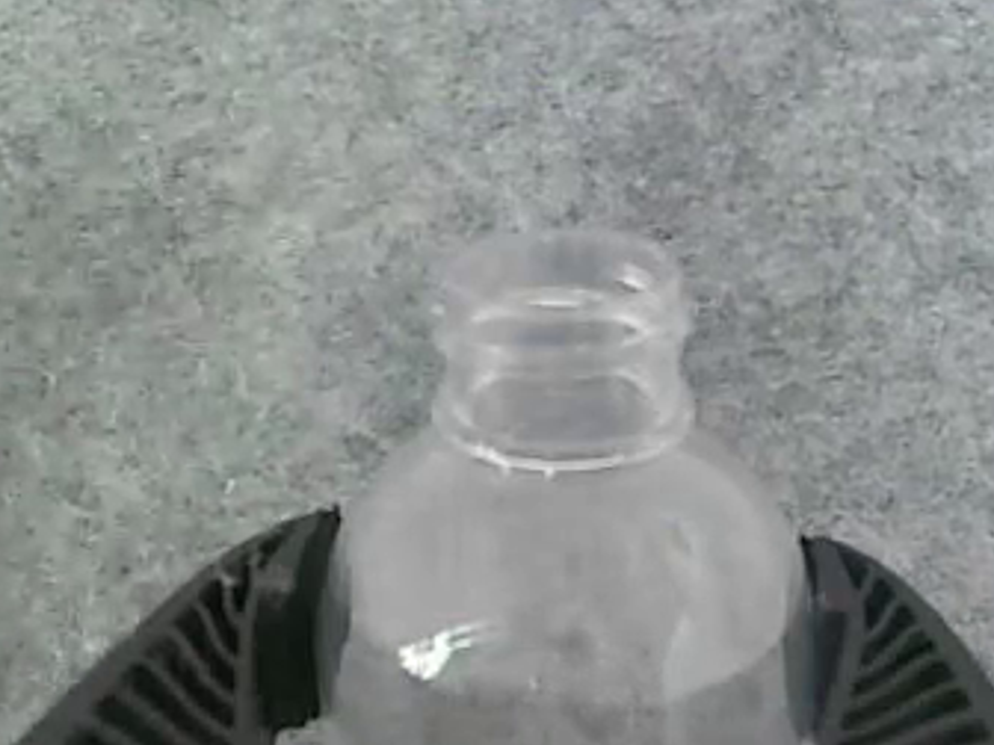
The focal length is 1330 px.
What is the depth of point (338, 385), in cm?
27.3
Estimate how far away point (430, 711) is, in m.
0.120
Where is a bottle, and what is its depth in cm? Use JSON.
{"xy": [566, 669], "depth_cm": 11.9}
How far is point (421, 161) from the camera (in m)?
0.293
